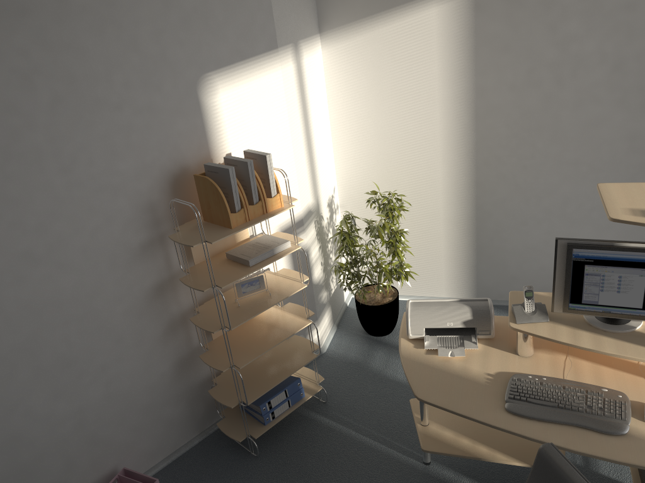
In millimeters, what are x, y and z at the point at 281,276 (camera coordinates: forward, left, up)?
(3369, 249, -211)

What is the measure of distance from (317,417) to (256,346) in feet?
2.27

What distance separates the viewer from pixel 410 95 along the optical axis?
12.9 ft

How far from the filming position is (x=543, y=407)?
7.56 feet

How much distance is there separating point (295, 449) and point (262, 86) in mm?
2126

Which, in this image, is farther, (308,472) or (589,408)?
(308,472)

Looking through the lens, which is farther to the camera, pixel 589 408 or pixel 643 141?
pixel 643 141

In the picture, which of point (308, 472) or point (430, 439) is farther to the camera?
point (308, 472)

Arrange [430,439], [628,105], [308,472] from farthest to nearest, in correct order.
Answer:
[628,105]
[308,472]
[430,439]

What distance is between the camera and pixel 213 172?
2.85 meters

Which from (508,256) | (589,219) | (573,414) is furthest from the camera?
(508,256)

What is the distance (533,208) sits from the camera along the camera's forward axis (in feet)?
13.2

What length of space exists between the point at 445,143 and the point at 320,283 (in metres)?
1.35

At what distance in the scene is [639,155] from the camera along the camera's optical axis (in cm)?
366

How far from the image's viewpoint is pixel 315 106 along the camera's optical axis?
3.88m

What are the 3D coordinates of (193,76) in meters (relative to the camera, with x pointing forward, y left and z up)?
(2.90, 0.67, 0.86)

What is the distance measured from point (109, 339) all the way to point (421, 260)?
249cm

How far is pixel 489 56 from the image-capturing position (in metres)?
3.67

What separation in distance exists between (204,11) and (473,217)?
7.86 ft

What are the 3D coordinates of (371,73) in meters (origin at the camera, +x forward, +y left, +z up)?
(3.94, -0.35, 1.19)

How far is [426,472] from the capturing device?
300cm

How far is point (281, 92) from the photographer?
3.33 m

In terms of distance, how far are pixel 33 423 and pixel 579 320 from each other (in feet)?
8.62
